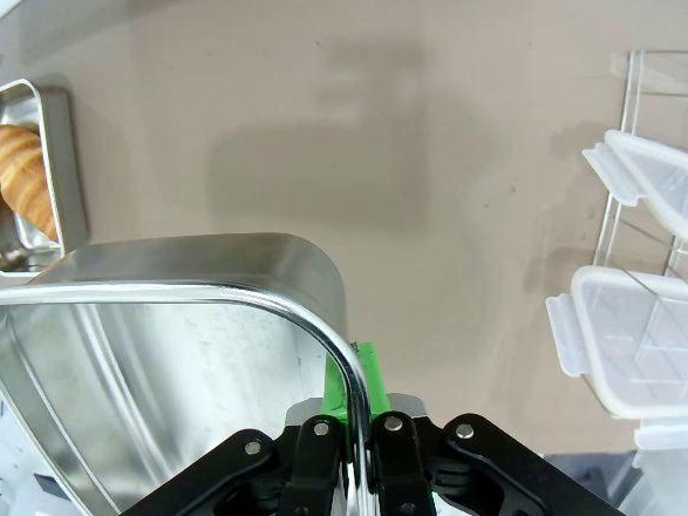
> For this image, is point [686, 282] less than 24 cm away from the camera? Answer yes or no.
No
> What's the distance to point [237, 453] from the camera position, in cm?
9.6 cm
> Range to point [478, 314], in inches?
14.7 in
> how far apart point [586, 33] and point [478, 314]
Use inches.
10.6 in
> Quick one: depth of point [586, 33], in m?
0.278 m
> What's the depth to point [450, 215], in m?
0.344 m
